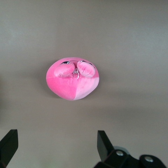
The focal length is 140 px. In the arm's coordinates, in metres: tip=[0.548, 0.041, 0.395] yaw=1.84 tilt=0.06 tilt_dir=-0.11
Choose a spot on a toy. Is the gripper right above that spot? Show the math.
Toy: pixel (72, 78)
Where the gripper would land: (65, 89)
Gap right in the picture: about 0.022 m
Gap up in the picture: about 0.036 m
Picture right, in the arm's axes = (cos(yaw), sin(yaw)) = (cos(1.84), sin(1.84)) = (-0.266, 0.964)
Picture up, in the arm's axes = (-sin(yaw), cos(yaw)) = (-0.964, -0.266)
Move = gap right * picture right + gap up * picture up = 0.022 * (-0.266, 0.964) + 0.036 * (-0.964, -0.266) = (-0.041, 0.012) m
Target = tip + move = (0.548, 0.041) + (-0.041, 0.012) = (0.507, 0.053) m
Distance to move = sqrt((-0.041)^2 + 0.012^2) = 0.043 m
Lined up (within 0.02 m)? 0.043 >= 0.02, so no
